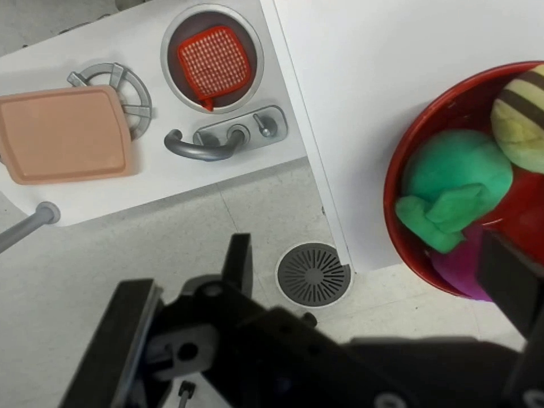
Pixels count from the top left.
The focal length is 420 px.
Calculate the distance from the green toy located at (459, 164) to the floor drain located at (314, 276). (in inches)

Approximately 42.6 in.

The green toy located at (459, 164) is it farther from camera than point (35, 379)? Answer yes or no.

No.

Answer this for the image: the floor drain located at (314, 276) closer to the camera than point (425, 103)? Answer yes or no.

No.

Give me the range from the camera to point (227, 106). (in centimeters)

68.1 cm, roughly.

